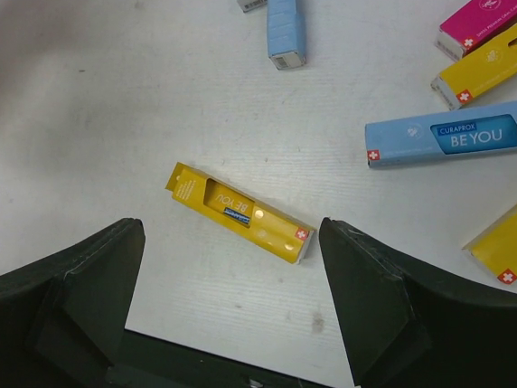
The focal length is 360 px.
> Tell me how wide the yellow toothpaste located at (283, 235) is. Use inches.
1.6 in
